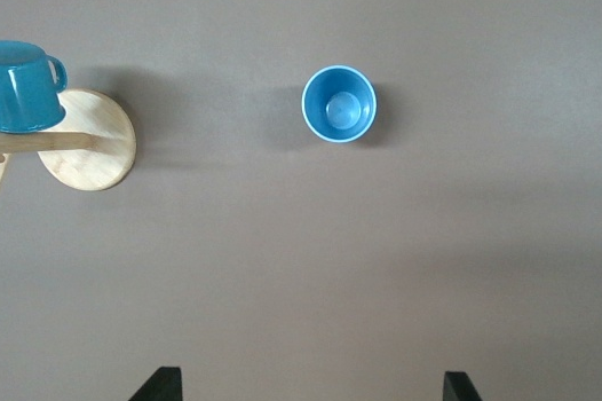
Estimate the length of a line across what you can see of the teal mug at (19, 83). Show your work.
True size: about 9.0 cm
Opposite edges: (19, 41), (19, 133)
Size in pixels = 133 - 41 = 92 px
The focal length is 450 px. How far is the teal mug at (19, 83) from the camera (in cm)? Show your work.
Depth = focal length * true size / size in pixels = 450 * 9.0 / 92 = 44.0 cm
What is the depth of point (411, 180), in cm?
58.5
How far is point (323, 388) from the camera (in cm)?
65.2
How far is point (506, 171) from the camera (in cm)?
57.8
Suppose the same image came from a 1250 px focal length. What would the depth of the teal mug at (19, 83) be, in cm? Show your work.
Depth = focal length * true size / size in pixels = 1250 * 9.0 / 92 = 122.3 cm
